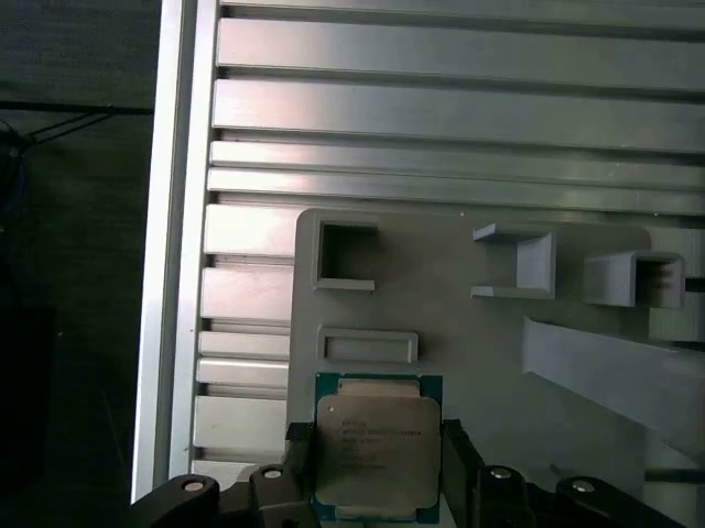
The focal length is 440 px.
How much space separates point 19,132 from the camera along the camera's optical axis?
104.3cm

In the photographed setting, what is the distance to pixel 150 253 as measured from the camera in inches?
10.72

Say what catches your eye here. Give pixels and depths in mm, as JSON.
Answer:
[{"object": "cpu", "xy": [377, 446], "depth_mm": 149}]

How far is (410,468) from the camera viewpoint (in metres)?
0.15

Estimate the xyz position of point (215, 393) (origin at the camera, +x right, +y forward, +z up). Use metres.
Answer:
(-0.084, 0.273, -0.078)

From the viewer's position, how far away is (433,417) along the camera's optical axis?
5.94 inches

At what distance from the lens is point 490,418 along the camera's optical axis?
0.26 metres

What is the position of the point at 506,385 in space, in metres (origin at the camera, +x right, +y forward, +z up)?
(0.094, 0.263, -0.071)

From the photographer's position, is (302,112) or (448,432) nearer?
(448,432)

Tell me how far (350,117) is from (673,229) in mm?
215

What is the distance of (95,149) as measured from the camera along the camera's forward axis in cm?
114.5

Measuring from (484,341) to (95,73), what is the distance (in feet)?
4.25

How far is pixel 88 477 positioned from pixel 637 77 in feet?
4.48

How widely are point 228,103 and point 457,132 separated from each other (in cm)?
14.6

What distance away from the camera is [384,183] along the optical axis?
10.79 inches

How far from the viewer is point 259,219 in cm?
27.4

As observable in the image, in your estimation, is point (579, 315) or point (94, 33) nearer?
point (579, 315)

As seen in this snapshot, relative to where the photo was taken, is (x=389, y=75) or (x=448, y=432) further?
(x=389, y=75)
